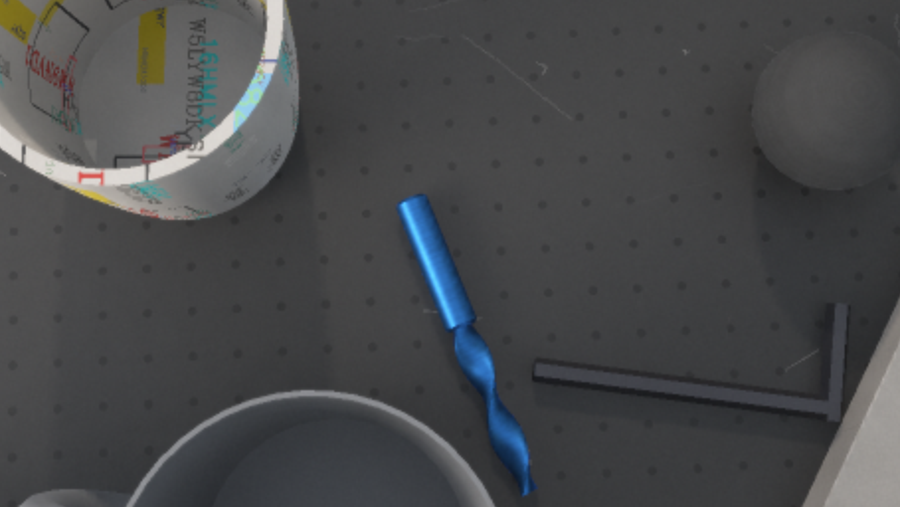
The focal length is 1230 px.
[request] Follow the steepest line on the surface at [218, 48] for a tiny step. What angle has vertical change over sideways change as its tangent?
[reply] ~0°
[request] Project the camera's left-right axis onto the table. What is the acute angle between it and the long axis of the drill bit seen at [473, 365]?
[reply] ~68°
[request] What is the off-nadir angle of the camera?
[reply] ~7°
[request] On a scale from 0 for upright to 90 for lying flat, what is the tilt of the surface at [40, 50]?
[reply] ~4°
